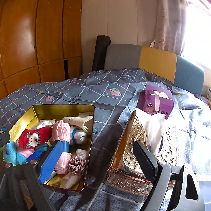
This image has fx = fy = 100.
Compared with the purple carton at <154, 102>, is the padded headboard at <154, 63> farther from the camera?
Answer: Yes
distance the pink rolled cloth at <60, 130> and the gold tin at <40, 110>
Give it in centimeters.
Answer: 23.0
Figure out whether the pink rolled cloth at <60, 130> or the mauve scrunchie at <76, 164> is nearer the camera.
Answer: mauve scrunchie
What's the depth of the gold tin at <40, 110> in this frame in centimeters?
Answer: 35.7
Where along the depth axis is point <164, 152>, counting from the camera in centimeters?
Answer: 13.3
Distance from camera: which is greater, point <99, 95> or point <111, 46>?
Answer: point <111, 46>
depth check: point <152, 147> beyond point <58, 129>?
Answer: No
